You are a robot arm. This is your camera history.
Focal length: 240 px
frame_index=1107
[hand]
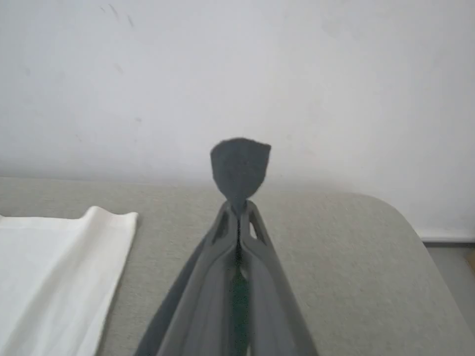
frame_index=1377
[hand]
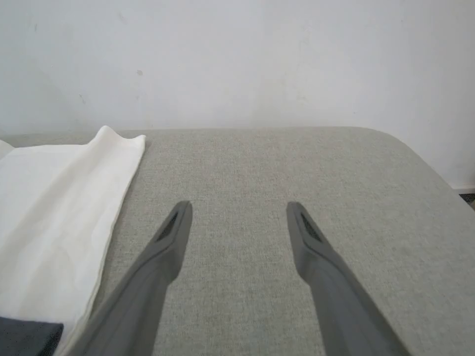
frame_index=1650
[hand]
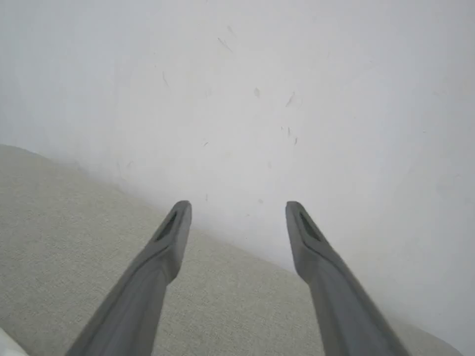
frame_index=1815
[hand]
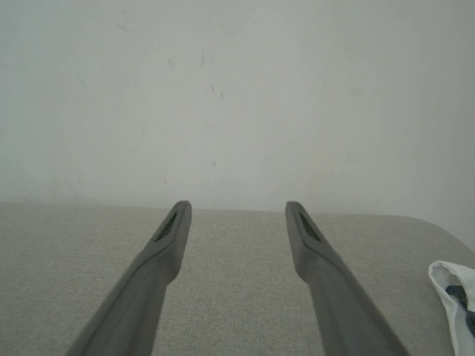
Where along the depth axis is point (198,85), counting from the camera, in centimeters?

52

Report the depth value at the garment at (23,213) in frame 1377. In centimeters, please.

22

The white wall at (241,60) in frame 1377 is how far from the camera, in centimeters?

47

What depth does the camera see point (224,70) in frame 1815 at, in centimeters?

51

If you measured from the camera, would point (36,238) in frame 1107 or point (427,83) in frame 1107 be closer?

point (36,238) in frame 1107

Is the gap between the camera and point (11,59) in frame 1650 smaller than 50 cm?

No

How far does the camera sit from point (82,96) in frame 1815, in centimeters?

56

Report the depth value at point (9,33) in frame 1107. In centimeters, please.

35

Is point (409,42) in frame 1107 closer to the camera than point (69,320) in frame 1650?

No

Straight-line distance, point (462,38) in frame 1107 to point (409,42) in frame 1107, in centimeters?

7

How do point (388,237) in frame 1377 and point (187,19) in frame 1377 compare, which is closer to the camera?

point (388,237) in frame 1377

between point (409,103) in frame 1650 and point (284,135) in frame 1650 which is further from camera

point (284,135) in frame 1650

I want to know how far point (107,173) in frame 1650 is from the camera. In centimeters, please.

71

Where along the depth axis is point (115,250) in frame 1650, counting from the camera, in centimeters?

37

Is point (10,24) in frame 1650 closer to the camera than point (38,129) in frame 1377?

No

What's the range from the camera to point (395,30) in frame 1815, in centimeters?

44

